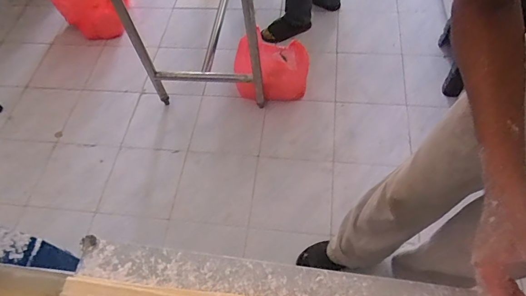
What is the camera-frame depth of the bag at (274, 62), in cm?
151.9
